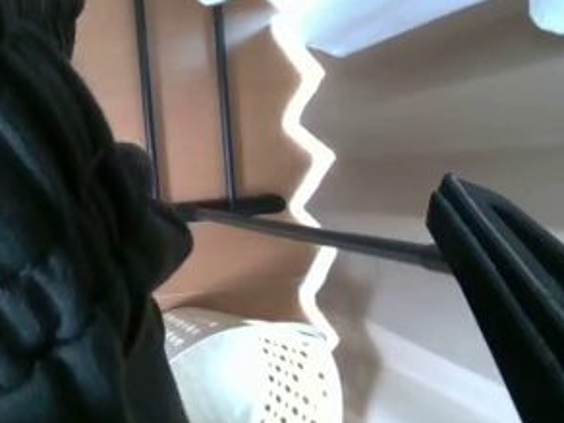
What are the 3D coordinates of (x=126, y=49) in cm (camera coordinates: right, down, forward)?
(-31.1, -32.4, 121.6)

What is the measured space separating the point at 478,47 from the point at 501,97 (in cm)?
7.4

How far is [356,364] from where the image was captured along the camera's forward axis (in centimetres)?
135.6

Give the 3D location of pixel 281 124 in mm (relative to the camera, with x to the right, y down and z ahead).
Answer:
(-9, -187, 1379)

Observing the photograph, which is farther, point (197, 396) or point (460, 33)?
point (197, 396)

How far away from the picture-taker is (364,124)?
3.967 ft

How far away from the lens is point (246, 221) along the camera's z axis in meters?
1.037

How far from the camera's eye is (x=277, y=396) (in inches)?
51.14

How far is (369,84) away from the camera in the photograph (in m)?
1.141

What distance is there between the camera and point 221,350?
4.260 feet

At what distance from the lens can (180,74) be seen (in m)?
1.262

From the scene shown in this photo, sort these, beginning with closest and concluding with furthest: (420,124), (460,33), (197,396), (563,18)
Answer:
(563,18) → (460,33) → (420,124) → (197,396)

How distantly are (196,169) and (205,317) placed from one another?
33.3cm

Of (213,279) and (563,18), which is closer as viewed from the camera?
(563,18)

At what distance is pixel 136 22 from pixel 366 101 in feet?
1.561

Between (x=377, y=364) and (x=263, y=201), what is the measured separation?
0.400m

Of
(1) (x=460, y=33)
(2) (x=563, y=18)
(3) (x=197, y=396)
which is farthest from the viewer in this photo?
(3) (x=197, y=396)

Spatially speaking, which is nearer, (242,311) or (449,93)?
(449,93)

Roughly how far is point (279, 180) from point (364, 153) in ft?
0.631

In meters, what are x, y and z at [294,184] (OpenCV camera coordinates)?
(0.020, -0.059, 1.405)

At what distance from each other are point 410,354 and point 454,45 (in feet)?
1.806

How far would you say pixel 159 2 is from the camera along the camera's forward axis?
1233 mm

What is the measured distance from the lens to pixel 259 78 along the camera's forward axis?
1348mm
